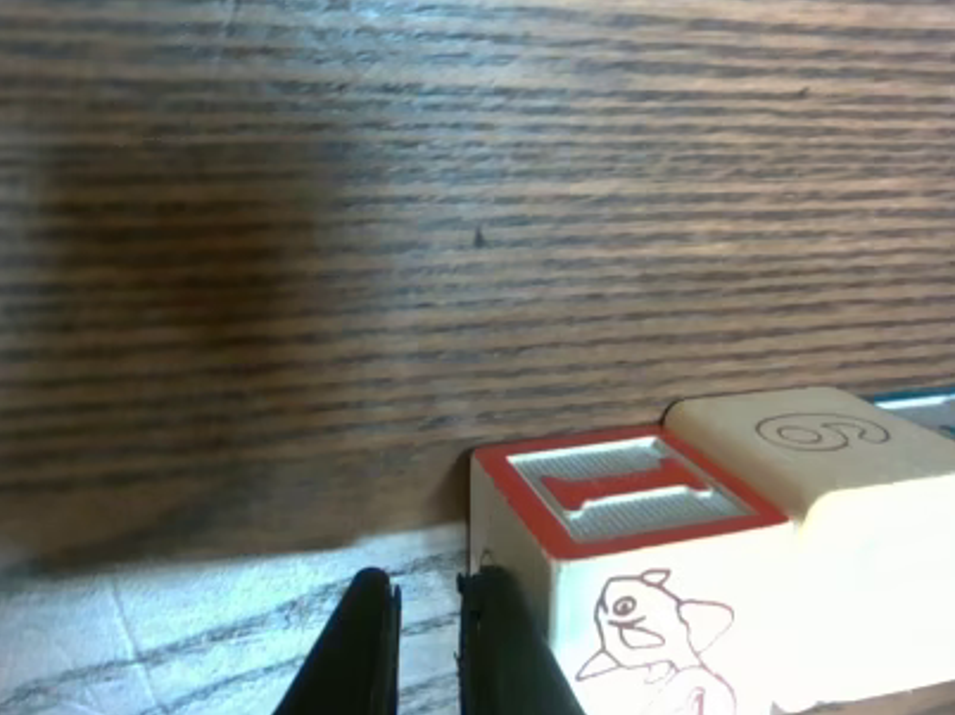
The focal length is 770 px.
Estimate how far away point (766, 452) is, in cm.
9.6
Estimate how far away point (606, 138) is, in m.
0.100
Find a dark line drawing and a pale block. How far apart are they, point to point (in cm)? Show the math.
Dark line drawing: pixel (801, 431), depth ≈ 10.2 cm
Pale block: pixel (896, 497), depth ≈ 8.8 cm
Difference across the image ≈ 0.7 cm
Depth difference = 10.2 − 8.8 = 1.4 cm
Straight-line distance = √(difference across the image² + depth difference²) = √(0.7² + 1.4²) = 1.6 cm
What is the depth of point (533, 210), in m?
0.101
